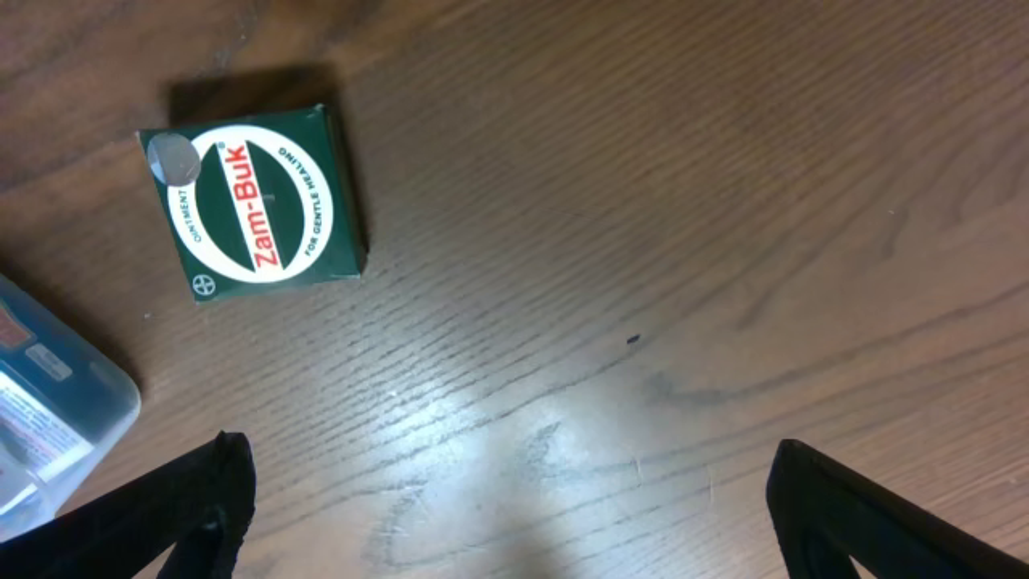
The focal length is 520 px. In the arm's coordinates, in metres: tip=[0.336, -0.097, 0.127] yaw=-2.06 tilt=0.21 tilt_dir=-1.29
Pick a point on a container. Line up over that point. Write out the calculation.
Container: pixel (65, 386)
Going straight down, the gripper lands at: (464, 278)
Error right in the image ≈ -0.157 m
Error up in the image ≈ -0.034 m
Image right, in the arm's axes = (cos(yaw), sin(yaw)) = (cos(-2.06), sin(-2.06)) = (-0.470, -0.883)
Image up, in the arm's axes = (-sin(yaw), cos(yaw)) = (0.883, -0.470)
Move = error right × image right + error up × image up = -0.157 × (-0.470, -0.883) + (-0.034) × (0.883, -0.470) = (0.044, 0.155) m
New position = tip + move = (0.336, -0.097) + (0.044, 0.155) = (0.380, 0.058) m
Length of the move = √(0.044² + 0.155²) = 0.161 m
Lined up before moving (within 0.02 m)? 0.161 ≥ 0.02, so no
